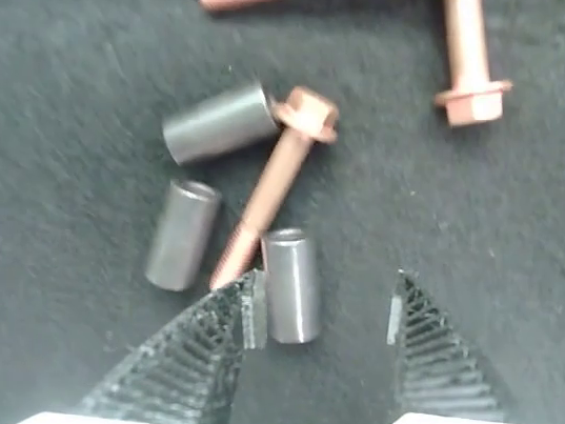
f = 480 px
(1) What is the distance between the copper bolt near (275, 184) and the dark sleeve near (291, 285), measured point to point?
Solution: 0.038 m
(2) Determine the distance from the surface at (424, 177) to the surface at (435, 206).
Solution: 0.011 m
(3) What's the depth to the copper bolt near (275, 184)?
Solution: 0.163 m
